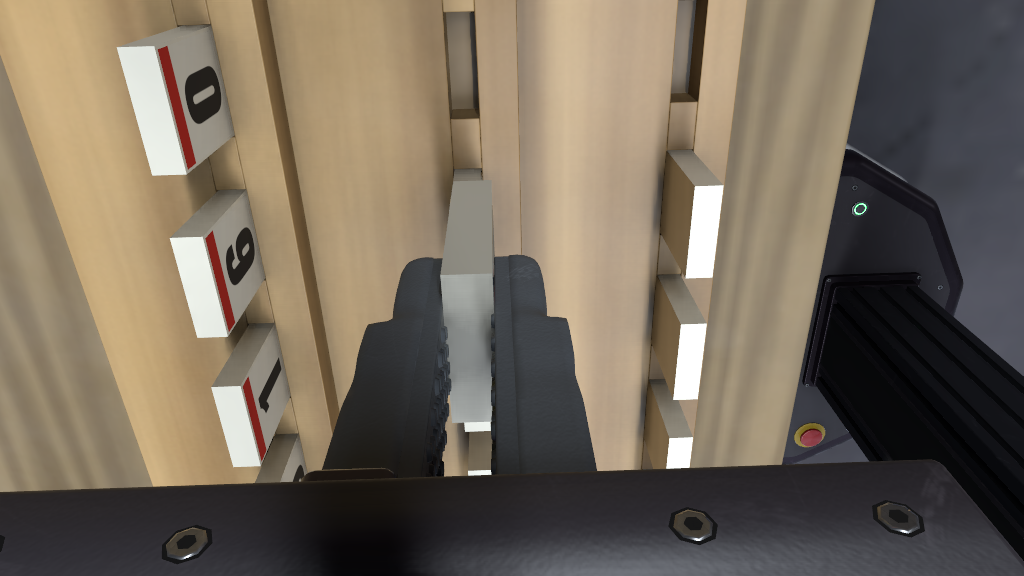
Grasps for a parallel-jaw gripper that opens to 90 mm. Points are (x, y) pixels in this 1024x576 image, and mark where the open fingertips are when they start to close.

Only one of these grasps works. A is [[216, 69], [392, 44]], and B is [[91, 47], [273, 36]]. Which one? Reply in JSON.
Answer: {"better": "B", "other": "finger_hits_object"}

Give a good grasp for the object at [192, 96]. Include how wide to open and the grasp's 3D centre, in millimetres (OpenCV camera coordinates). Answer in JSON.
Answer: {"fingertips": [[110, 83], [273, 87]], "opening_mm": 51, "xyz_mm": [-102, -65, 221]}

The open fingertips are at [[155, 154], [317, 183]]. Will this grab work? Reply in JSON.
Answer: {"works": false, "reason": "blocked"}

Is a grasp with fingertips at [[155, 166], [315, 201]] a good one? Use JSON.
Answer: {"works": false, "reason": "blocked"}

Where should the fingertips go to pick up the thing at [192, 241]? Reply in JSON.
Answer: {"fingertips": [[174, 224], [284, 282]]}

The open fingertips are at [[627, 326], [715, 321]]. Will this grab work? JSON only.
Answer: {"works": true}

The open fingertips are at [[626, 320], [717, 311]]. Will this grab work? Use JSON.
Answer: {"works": true}

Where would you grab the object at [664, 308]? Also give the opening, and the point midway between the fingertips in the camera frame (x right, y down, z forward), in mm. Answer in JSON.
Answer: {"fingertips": [[633, 325], [709, 322]], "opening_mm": 34, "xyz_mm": [70, 16, 302]}

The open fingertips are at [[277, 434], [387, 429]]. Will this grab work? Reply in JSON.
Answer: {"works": false, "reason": "finger_hits_object"}

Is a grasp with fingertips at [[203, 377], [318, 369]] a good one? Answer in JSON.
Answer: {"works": true}

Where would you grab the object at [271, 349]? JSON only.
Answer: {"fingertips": [[201, 371], [319, 376]]}

